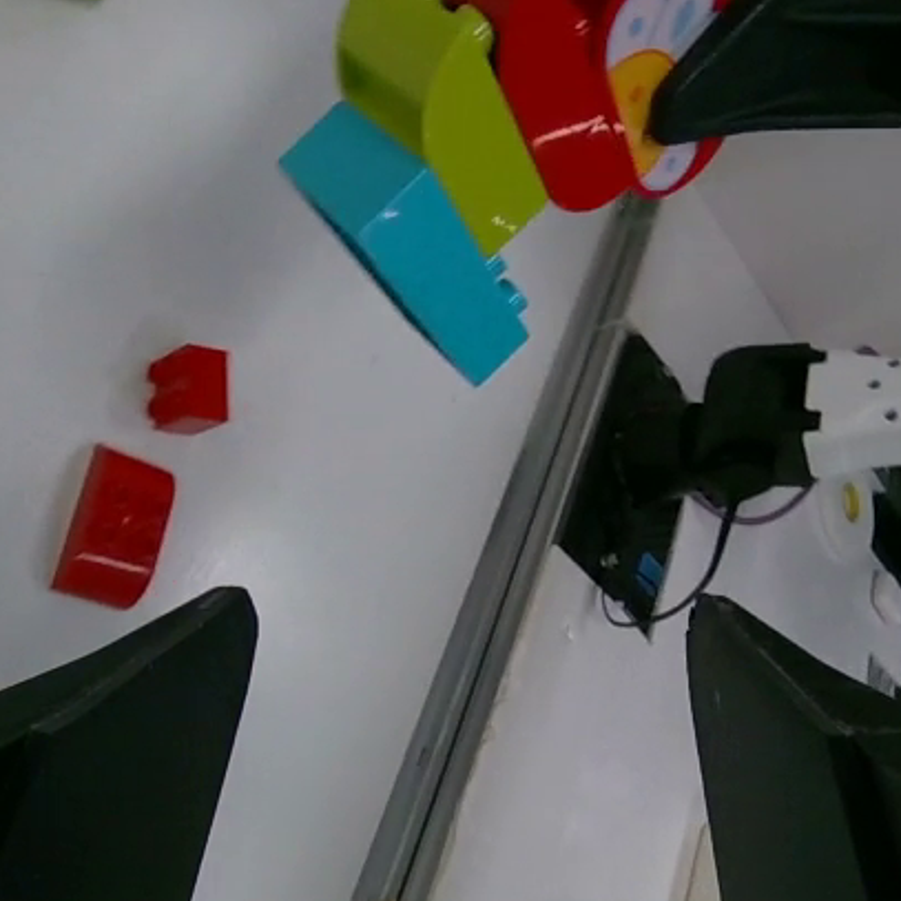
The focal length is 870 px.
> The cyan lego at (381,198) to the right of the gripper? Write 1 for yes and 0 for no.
0
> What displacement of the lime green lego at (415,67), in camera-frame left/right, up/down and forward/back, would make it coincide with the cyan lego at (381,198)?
left by 0.7 centimeters; down by 2.0 centimeters; forward by 1.1 centimeters
